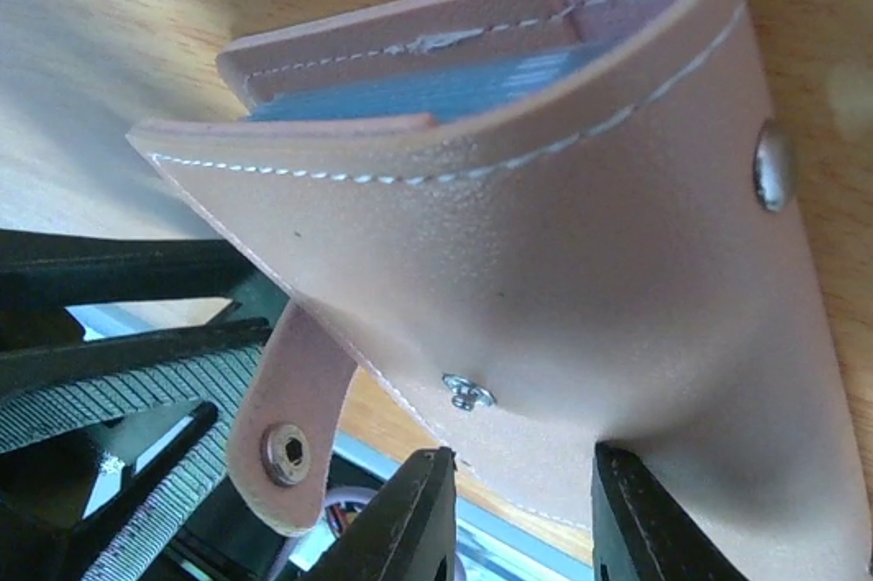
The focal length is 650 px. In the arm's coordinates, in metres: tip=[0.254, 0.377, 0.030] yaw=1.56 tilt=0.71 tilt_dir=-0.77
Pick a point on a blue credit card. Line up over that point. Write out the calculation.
Blue credit card: at (450, 92)
Going straight down, the gripper lands at: (546, 443)
Error right in the image ~ -0.014 m
Error up in the image ~ 0.060 m
Image right, in the arm's axes = (cos(yaw), sin(yaw)) = (cos(1.56), sin(1.56)) = (0.011, 1.000)
Image up, in the arm's axes = (-sin(yaw), cos(yaw)) = (-1.000, 0.011)
Move = error right * image right + error up * image up = -0.014 * (0.011, 1.000) + 0.060 * (-1.000, 0.011) = (-0.060, -0.013) m
Target = tip + move = (0.254, 0.377) + (-0.060, -0.013) = (0.194, 0.364) m
Length of the move = sqrt((-0.060)**2 + (-0.013)**2) = 0.061 m
Lined up before moving (within 0.02 m)? 0.061 >= 0.02, so no
